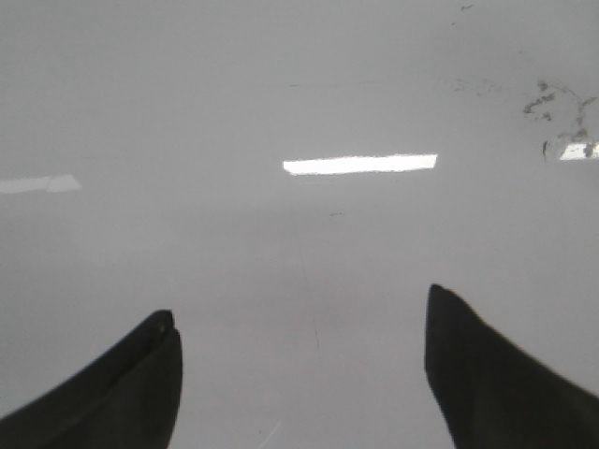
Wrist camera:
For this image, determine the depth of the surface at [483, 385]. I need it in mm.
Maybe 87 millimetres.
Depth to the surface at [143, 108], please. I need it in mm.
Close to 354 millimetres.
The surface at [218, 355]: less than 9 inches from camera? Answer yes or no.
No
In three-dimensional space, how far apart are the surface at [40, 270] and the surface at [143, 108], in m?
It comes to 0.154 metres.
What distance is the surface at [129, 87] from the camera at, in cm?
Estimated at 35.4 centimetres.
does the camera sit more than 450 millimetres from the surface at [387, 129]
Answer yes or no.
No
